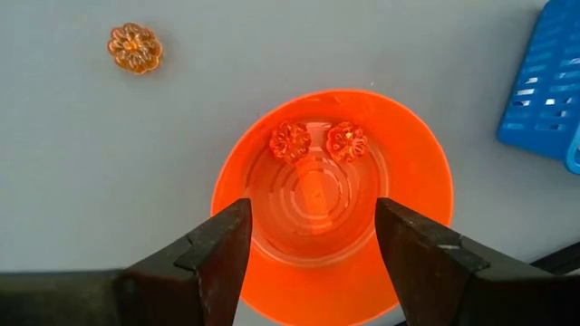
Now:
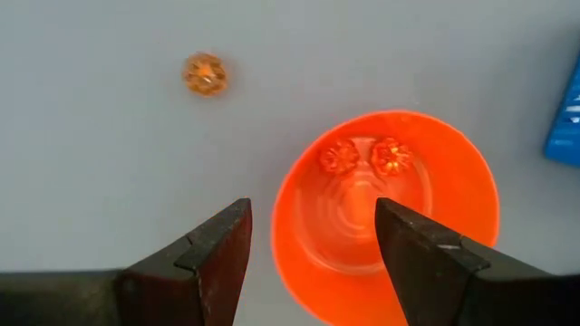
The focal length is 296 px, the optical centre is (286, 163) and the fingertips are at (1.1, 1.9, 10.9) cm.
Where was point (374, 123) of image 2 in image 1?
[327, 104]
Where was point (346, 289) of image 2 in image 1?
[300, 283]
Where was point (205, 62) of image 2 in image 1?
[134, 33]
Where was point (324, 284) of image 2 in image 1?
[276, 279]
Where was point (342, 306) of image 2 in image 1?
[293, 302]
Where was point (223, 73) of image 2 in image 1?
[156, 48]
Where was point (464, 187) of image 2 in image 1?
[420, 173]
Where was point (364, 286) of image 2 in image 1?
[320, 279]
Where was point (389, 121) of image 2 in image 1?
[342, 102]
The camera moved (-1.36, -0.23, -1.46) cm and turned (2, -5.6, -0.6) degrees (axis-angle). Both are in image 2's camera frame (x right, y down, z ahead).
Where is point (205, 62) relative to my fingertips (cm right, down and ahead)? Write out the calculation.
Same point in image 1: (134, 33)
Lens distortion: small
Corrected for the turn = (134, 33) rotated by (-2, 5.6, 0.6) degrees = (172, 49)
Shift in x = 172 - 205 = -33 px
Pixels from centre = 172 - 286 = -114 px
Depth = (focal length × move right - pixels from centre × move ahead) / shift = (296 × (-1.36) - (-114) × (-1.46)) / (-33) = (-402.56 - 166.44) / (-33) = -569 / (-33) = 17.2 cm
Right of the camera = (x - centre x) × depth / focal length = (205 - 286) × 17.2 / 296 = -4.7 cm
Down from the camera = (y - centre y) × depth / focal length = (62 - 163) × 17.2 / 296 = -5.9 cm
Offset = (right, down, depth) - fingertips = (-4.7, -5.9, 17.2) - (1.1, 1.9, 10.9) = (-5.8, -7.8, 6.3) cm
Is that point where the fingertips would close? no
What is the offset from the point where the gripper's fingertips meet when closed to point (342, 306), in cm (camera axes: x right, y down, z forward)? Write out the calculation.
Same point in image 1: (293, 302)
Lens distortion: small
Corrected for the turn = (293, 302) rotated by (-2, 5.6, 0.6) degrees = (321, 316)
Shift in x = 321 - 342 = -21 px
Pixels from centre = 321 - 286 = 35 px
Depth = (focal length × move right - pixels from centre × move ahead) / shift = (296 × (-1.36) - 35 × (-1.46)) / (-21) = (-402.56 - (-51.1)) / (-21) = -351.46 / (-21) = 16.7 cm
Right of the camera = (x - centre x) × depth / focal length = (342 - 286) × 16.7 / 296 = 3.2 cm
Down from the camera = (y - centre y) × depth / focal length = (306 - 163) × 16.7 / 296 = 8.1 cm
Offset = (right, down, depth) - fingertips = (3.2, 8.1, 16.7) - (1.1, 1.9, 10.9) = (2.1, 6.2, 5.8) cm
Is that point where the fingertips would close? no
